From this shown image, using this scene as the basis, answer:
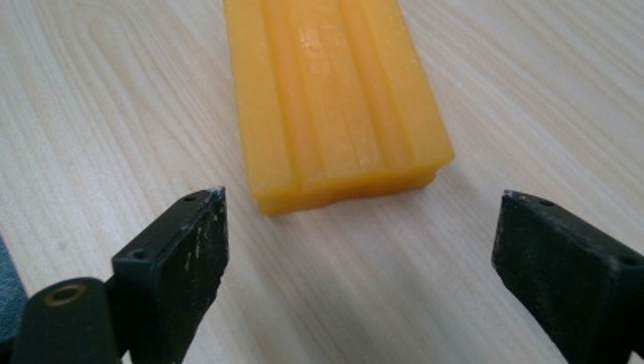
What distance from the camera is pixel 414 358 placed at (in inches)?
5.10

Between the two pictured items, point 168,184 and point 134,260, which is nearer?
point 134,260

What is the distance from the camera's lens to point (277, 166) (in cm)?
11.8

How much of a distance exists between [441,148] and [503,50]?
0.09 meters

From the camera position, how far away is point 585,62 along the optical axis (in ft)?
0.58

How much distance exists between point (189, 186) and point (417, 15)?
0.465ft

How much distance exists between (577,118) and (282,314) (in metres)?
0.16

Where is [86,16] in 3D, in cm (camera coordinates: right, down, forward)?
(-11.7, -8.2, 17.3)

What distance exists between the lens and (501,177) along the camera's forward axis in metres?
0.15

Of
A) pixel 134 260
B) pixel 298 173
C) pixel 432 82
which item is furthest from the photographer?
pixel 432 82

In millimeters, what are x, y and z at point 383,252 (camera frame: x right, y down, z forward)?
(25, 28, 142)

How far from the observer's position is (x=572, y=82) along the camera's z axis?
17.2cm

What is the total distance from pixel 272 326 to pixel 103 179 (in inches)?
3.65

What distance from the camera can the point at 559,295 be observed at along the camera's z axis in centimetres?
7.1

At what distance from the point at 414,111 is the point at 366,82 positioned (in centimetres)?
2.1

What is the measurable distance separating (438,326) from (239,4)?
150 millimetres

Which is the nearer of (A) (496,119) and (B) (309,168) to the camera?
(B) (309,168)

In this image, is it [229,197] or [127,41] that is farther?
[127,41]

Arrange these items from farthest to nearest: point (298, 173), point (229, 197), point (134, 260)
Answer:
1. point (229, 197)
2. point (298, 173)
3. point (134, 260)

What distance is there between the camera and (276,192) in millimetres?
117

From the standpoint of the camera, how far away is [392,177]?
0.12 metres

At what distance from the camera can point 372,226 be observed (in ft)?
0.47

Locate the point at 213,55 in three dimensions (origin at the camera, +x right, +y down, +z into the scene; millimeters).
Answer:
(-52, -61, 168)
